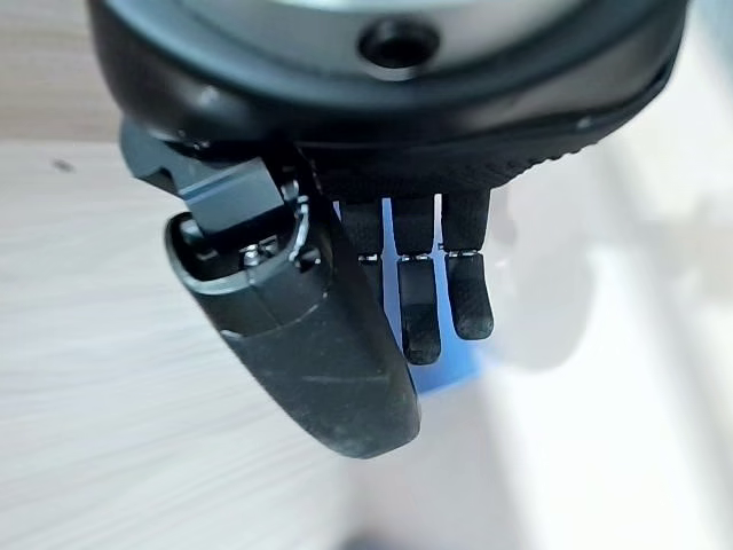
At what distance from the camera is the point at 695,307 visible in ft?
0.895

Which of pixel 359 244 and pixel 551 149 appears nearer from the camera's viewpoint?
pixel 551 149

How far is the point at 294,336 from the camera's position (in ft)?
0.218

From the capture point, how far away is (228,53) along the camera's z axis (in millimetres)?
41

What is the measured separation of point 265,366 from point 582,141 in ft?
0.238

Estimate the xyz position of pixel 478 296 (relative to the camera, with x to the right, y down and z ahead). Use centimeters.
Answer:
(4.6, 0.4, 14.0)

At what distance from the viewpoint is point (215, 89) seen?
44mm

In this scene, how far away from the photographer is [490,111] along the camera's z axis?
0.049m

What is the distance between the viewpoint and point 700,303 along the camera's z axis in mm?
275

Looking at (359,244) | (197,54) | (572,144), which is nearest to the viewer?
(197,54)

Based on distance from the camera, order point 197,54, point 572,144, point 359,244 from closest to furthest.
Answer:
1. point 197,54
2. point 572,144
3. point 359,244

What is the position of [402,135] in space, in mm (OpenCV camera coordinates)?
(6, -23, 52)

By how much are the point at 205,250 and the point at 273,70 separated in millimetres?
32

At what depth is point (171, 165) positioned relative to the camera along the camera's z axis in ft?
0.186

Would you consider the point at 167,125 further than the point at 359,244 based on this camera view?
No

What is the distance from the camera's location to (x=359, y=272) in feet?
0.238

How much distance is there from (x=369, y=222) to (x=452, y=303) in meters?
0.048

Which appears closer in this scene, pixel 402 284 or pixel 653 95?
pixel 653 95

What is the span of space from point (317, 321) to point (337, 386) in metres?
0.021

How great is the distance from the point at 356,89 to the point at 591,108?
37mm

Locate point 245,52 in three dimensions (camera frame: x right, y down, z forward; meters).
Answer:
(-0.014, -0.028, 0.041)

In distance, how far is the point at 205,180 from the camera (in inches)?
2.17
